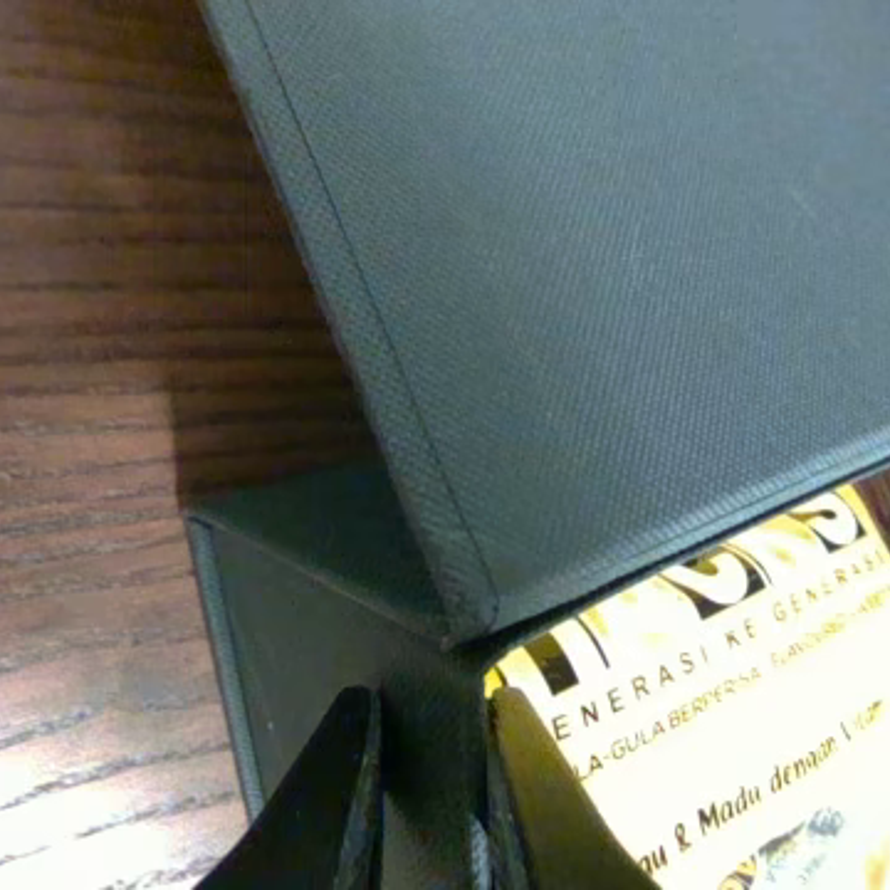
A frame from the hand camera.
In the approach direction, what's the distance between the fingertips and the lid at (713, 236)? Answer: Looks like 3.1 centimetres.
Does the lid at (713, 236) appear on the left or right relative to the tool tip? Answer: Hmm, right.
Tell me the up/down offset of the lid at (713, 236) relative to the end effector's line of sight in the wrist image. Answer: 5.2 centimetres up relative to the gripper axis.
